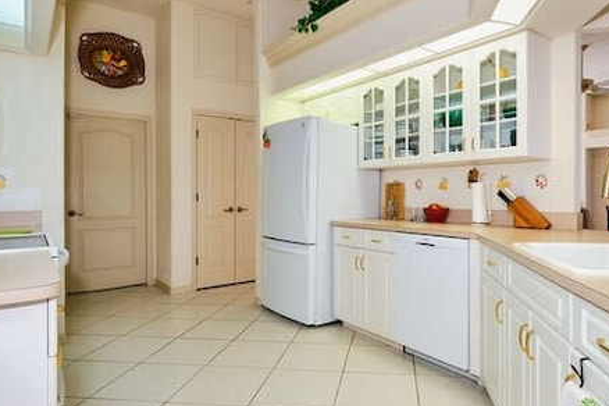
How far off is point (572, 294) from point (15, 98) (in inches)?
155

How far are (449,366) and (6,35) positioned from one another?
3.66 metres

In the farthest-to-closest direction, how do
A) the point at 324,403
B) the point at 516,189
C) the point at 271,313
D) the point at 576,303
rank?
1. the point at 271,313
2. the point at 516,189
3. the point at 324,403
4. the point at 576,303

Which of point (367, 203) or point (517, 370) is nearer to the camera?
point (517, 370)

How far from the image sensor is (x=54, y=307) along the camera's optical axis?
3.77 feet

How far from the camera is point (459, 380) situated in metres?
2.27

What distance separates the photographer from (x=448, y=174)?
3083 mm

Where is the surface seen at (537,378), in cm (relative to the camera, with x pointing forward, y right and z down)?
(127, 78, 59)

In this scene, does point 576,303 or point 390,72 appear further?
point 390,72

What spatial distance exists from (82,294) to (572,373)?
4829 mm

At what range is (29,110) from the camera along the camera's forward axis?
3.50 metres

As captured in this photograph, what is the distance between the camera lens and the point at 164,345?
10.1 feet

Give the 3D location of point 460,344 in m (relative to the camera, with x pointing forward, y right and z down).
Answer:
(2.22, 0.89, 0.80)

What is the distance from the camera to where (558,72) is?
2329 millimetres

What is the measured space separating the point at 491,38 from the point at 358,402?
2258mm

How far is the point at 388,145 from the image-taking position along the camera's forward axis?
3229 mm

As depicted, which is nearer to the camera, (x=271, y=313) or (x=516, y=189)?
(x=516, y=189)

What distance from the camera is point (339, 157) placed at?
341 centimetres

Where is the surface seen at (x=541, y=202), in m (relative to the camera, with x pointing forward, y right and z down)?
(2.44, 1.52, 0.00)

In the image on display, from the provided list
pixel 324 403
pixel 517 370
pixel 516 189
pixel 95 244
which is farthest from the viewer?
pixel 95 244

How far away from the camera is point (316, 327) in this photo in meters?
3.32

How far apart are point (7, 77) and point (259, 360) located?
2853 mm

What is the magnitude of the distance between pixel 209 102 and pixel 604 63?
5.01 metres
